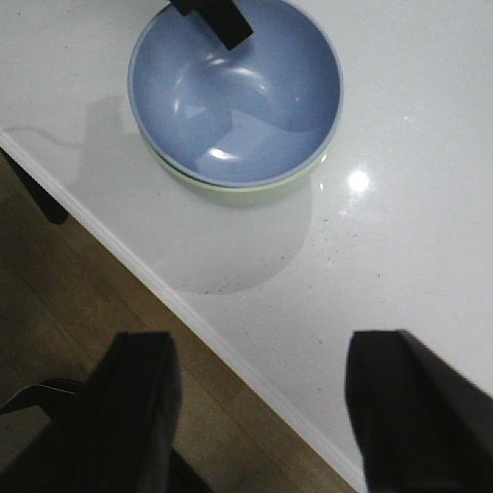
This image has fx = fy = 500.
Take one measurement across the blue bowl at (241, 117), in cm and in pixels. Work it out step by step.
Actual size ≈ 13.4 cm
Edges: (129, 93), (340, 93)
Size in pixels = 340 − 129 = 211 px
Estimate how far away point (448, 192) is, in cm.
37.0
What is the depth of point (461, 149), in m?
0.387
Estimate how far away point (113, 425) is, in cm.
8.1
